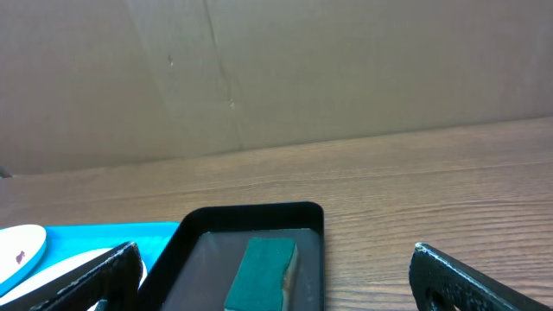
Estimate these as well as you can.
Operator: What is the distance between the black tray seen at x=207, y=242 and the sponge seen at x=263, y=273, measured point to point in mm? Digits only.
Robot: 128
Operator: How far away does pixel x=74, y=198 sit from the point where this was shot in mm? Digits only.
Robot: 582
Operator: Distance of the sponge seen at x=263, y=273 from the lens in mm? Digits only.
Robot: 284
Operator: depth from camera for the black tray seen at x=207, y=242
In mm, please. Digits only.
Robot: 383
